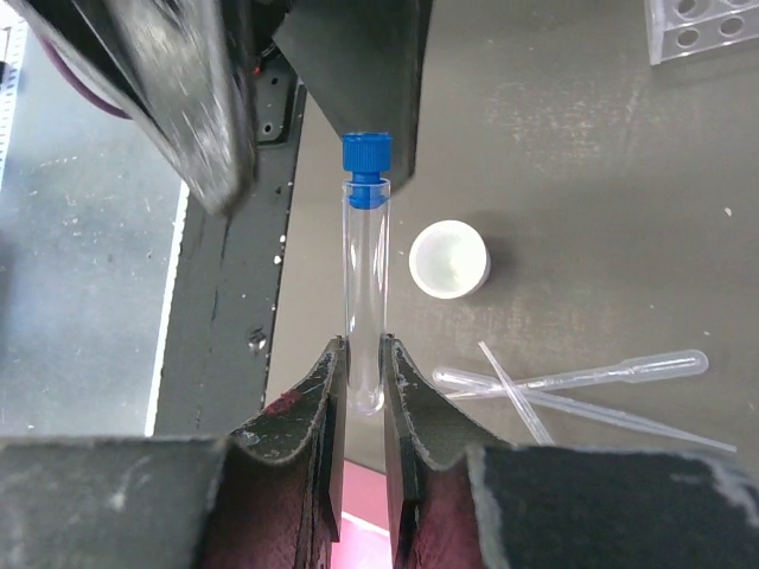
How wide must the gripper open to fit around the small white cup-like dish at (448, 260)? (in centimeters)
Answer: 4.5 cm
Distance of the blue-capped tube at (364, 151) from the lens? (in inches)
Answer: 4.6 in
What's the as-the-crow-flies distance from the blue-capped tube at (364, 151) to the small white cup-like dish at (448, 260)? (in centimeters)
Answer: 17.9 cm
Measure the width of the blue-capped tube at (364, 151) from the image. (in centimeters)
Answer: 1.2 cm
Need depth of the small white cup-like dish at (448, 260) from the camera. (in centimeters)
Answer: 28.8 cm
